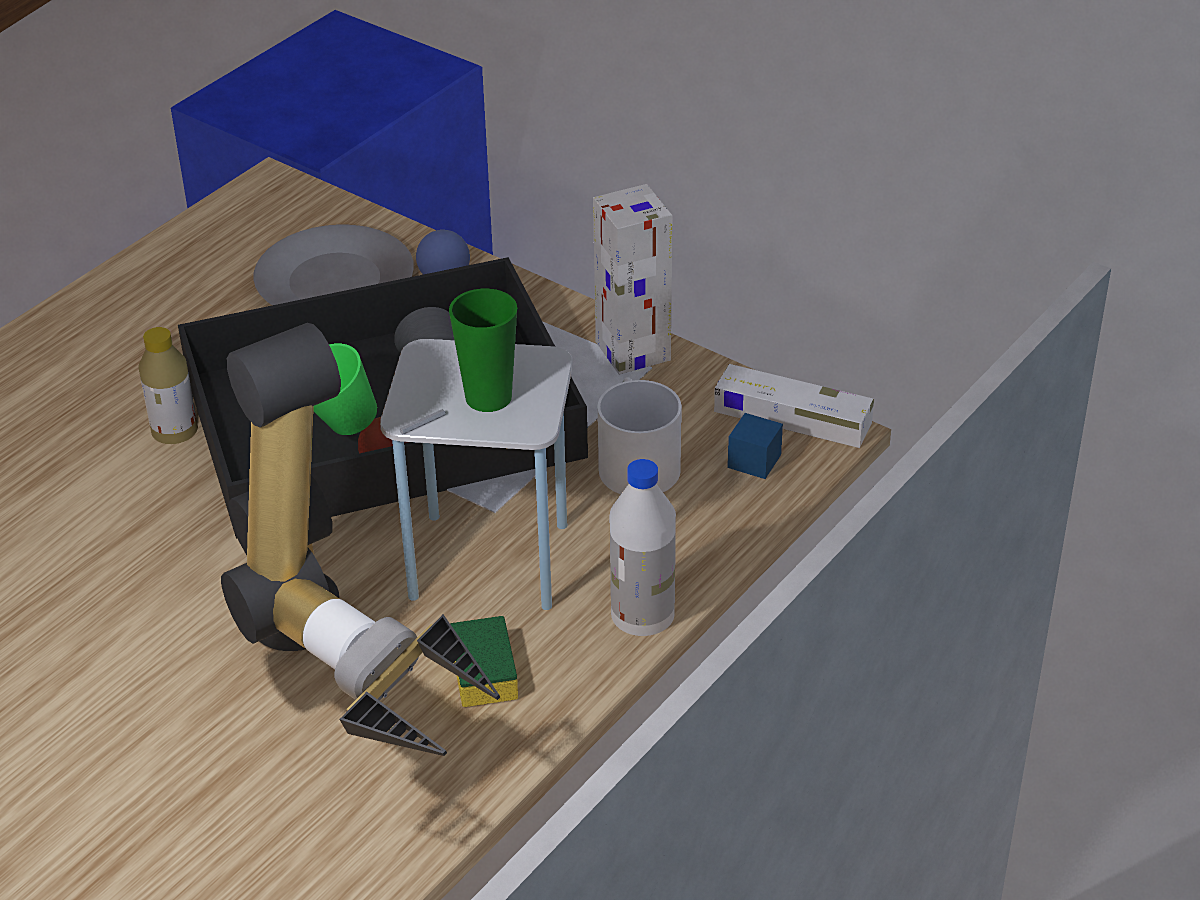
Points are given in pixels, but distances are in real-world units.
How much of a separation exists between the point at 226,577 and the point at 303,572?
0.07 meters

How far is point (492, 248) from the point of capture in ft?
13.16

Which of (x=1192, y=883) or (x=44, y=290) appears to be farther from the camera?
(x=44, y=290)

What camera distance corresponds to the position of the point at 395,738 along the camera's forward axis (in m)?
1.85

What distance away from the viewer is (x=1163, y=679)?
10.599 ft

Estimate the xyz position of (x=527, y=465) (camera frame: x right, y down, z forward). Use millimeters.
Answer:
(-81, 17, 2365)

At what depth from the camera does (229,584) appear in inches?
77.78

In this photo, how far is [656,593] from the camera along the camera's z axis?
2139 mm

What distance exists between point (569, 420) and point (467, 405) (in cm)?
27.0

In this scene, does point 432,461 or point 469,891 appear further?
point 469,891

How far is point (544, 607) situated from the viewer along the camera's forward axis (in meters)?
2.20

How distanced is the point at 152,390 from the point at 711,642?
1.21 meters

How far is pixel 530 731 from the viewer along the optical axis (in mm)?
2078

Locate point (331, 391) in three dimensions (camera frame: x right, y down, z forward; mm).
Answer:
(-242, -53, 1921)

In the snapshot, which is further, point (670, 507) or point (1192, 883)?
point (1192, 883)

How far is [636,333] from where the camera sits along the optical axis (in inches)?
97.16

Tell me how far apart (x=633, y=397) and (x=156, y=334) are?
53.2 centimetres
